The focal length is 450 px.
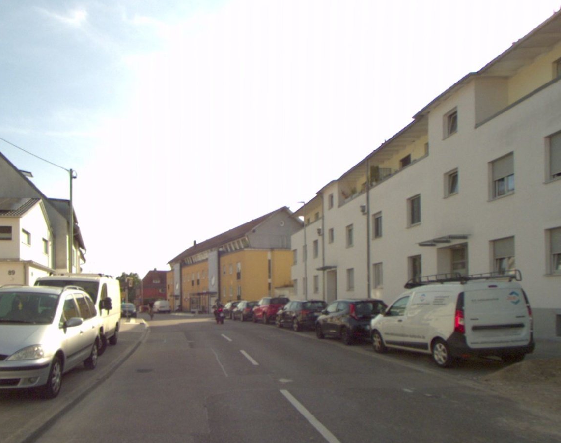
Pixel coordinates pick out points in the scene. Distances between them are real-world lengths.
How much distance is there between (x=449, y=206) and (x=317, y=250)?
57.8 ft

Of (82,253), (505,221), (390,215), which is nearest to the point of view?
(505,221)

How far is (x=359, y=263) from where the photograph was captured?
27792 millimetres

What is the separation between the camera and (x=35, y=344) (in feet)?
18.5

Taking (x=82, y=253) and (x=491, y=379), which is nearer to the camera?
(x=491, y=379)

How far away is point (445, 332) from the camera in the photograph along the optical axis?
949 centimetres

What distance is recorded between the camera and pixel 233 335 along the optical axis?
18537mm

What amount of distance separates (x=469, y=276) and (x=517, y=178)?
150 inches

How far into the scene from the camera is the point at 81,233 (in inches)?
1194

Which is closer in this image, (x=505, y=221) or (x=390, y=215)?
(x=505, y=221)

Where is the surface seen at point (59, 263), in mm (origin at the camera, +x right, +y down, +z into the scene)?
(-14774, 2662, 27721)

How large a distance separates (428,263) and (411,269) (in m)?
1.72

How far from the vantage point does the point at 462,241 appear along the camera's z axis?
61.3ft

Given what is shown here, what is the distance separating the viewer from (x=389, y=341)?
1164 cm

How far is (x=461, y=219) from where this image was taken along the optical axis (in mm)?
18863

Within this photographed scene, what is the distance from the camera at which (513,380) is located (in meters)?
8.28

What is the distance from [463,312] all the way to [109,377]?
7.18 metres

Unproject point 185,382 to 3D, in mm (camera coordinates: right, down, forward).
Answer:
(-1918, 3191, 8355)

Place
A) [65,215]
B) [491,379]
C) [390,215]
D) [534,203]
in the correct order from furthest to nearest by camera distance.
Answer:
[65,215]
[390,215]
[534,203]
[491,379]

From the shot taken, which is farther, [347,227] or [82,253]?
[82,253]

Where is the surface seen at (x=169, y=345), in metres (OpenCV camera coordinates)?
(-4.09, 4.47, 15.32)

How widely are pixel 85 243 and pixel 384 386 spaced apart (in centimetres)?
3283

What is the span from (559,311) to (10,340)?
1440 cm
